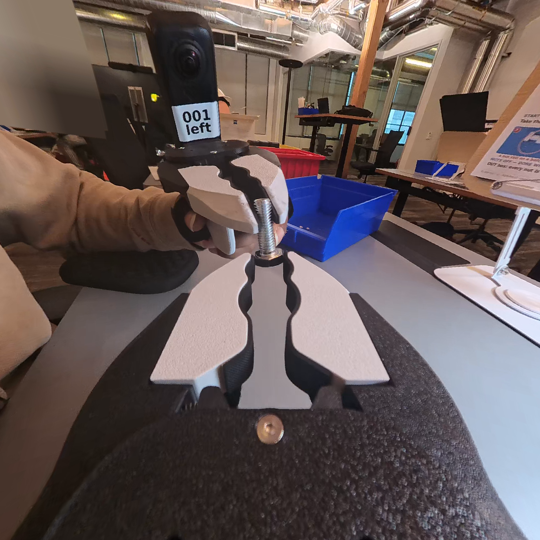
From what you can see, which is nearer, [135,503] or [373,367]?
[135,503]

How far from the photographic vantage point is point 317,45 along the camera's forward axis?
15.777ft

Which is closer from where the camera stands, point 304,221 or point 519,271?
point 304,221

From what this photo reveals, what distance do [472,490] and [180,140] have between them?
10.22 inches

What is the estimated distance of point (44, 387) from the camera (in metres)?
0.19

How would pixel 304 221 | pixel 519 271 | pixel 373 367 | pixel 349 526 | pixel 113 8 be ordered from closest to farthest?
pixel 349 526
pixel 373 367
pixel 304 221
pixel 519 271
pixel 113 8

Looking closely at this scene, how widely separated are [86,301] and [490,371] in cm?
47.7

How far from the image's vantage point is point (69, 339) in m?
0.24

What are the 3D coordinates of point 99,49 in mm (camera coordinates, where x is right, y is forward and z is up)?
(-3625, 4830, 4692)

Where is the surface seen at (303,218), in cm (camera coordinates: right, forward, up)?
(9.1, 62.2, 14.1)

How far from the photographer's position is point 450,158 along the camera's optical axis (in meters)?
1.78

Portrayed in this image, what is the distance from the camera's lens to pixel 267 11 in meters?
4.12

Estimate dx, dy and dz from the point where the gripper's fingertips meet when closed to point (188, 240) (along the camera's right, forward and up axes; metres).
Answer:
(-0.074, 0.063, 0.019)

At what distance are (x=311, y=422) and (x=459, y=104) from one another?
223.6 cm

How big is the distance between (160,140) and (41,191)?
2.42 meters

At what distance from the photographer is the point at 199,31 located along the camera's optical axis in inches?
6.14

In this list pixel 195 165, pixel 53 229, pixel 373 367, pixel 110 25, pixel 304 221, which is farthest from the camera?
pixel 110 25

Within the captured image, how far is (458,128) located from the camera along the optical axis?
1631 millimetres

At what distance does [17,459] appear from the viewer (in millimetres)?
153

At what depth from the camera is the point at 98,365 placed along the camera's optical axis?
0.707ft

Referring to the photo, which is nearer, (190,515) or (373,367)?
(190,515)

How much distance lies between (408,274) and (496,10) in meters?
5.38

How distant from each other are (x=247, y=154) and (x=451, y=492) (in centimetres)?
21.0

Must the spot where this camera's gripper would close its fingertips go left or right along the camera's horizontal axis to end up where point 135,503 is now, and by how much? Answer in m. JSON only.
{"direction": "left", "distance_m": 0.023}

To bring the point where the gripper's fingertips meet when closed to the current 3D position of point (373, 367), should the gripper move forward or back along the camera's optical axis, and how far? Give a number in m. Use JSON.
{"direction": "back", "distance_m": 0.078}

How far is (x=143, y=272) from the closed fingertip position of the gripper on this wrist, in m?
0.24

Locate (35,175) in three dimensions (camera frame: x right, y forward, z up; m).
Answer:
(-0.284, 0.275, 0.114)
